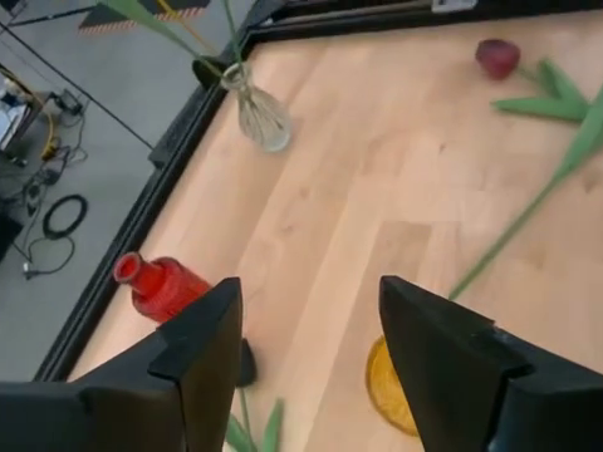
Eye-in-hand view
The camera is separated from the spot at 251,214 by 483 mm.
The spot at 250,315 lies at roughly 415 mm from the camera.
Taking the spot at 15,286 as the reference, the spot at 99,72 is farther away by 863 mm.
